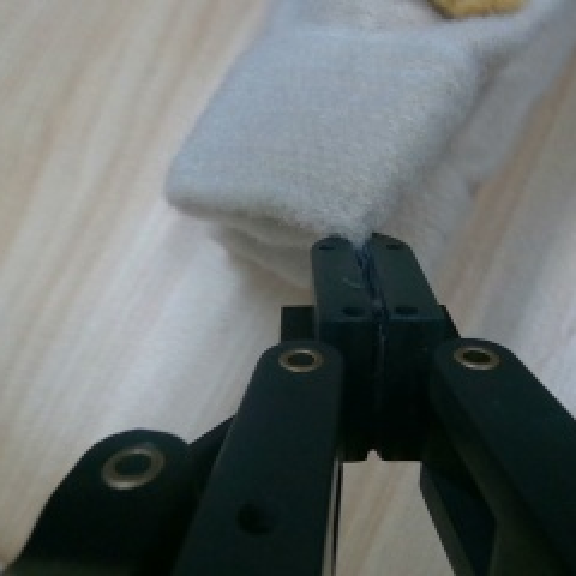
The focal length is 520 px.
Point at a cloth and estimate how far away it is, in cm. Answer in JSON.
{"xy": [351, 138], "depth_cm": 13.4}
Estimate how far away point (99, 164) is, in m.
0.199
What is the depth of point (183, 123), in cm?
20.1
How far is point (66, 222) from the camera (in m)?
0.193
